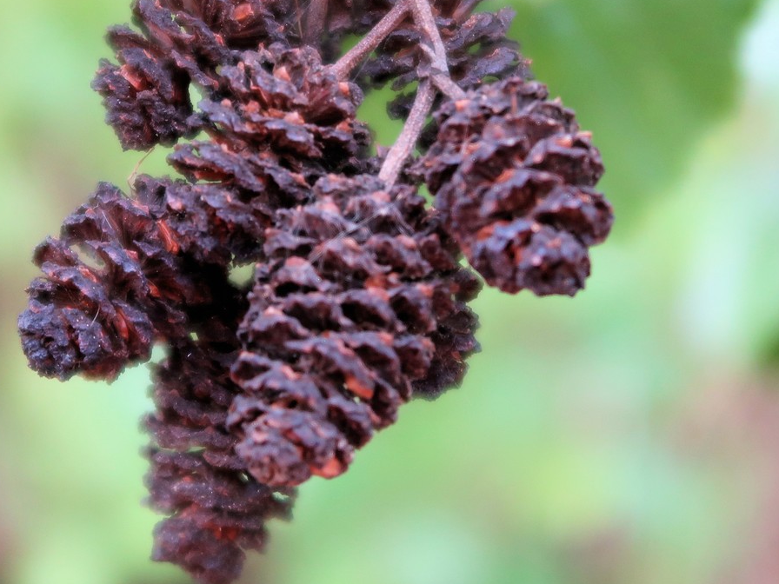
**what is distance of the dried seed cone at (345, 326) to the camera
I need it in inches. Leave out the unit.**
3.5

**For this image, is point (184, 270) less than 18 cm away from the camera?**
Yep.

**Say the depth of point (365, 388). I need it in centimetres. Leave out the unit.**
8.8

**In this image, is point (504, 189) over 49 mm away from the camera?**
Yep.

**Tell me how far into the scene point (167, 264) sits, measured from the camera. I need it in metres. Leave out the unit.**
0.096

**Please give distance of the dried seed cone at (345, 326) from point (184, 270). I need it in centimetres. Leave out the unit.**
1.3

